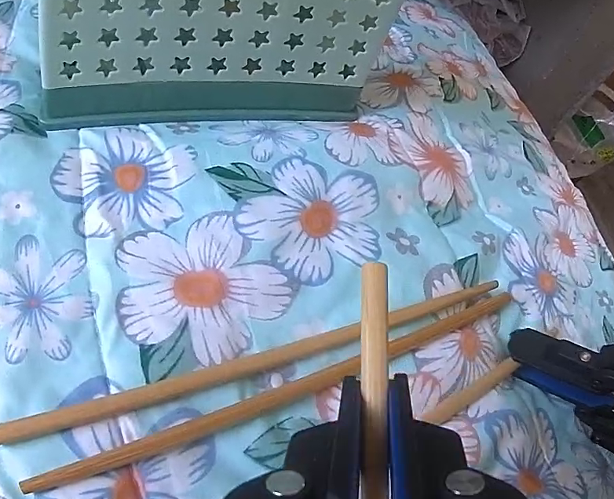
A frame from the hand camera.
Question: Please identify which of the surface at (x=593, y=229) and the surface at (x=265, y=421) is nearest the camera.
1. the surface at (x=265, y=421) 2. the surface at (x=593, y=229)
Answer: 1.

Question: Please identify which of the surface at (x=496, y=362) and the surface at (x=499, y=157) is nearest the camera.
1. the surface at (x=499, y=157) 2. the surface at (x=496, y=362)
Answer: 2.

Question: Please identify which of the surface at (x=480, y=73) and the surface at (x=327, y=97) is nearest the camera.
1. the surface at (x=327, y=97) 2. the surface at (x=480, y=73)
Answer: 1.

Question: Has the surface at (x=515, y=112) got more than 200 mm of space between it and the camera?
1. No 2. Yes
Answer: 2.

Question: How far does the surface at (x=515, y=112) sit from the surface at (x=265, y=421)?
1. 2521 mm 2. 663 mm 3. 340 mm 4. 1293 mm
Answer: 3.

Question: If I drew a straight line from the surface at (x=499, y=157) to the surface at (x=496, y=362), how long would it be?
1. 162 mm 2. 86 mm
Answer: 1.

